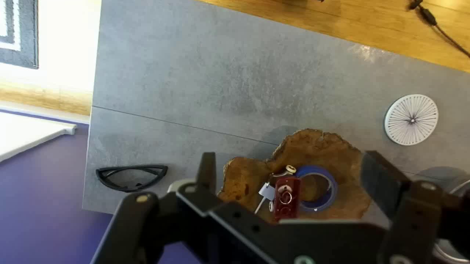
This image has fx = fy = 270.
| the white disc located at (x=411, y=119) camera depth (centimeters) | 52.9 |
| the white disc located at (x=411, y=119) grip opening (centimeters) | 10.7 |
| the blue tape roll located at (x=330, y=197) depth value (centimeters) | 52.7 |
